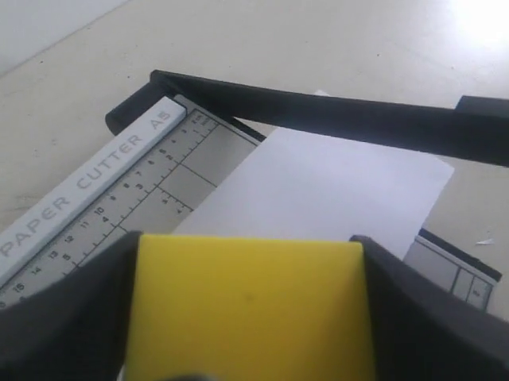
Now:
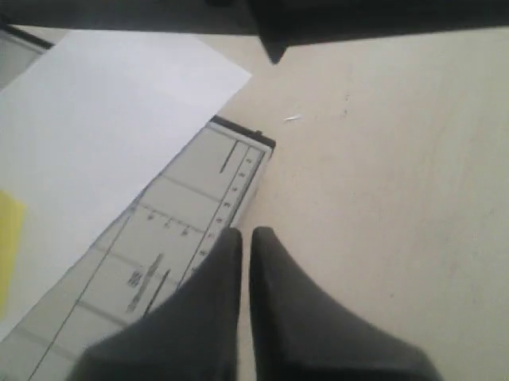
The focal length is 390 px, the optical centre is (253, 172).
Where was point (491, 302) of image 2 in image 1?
out of view
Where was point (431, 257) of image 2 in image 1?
out of view
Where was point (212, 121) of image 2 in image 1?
[429, 239]
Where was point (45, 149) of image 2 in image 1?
hidden
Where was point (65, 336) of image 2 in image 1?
out of view
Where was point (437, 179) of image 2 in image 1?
out of view
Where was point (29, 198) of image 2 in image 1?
hidden
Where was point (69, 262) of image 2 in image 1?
out of view
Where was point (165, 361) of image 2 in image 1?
on the gripper
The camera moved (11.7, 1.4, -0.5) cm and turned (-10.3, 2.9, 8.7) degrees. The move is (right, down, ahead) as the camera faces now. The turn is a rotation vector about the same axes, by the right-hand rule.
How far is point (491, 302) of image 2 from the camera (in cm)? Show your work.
Match in image 1: out of view, so can't triangulate
Depth: about 23.8 cm
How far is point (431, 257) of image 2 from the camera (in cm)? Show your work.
Match in image 1: out of view, so can't triangulate
Depth: about 24.7 cm
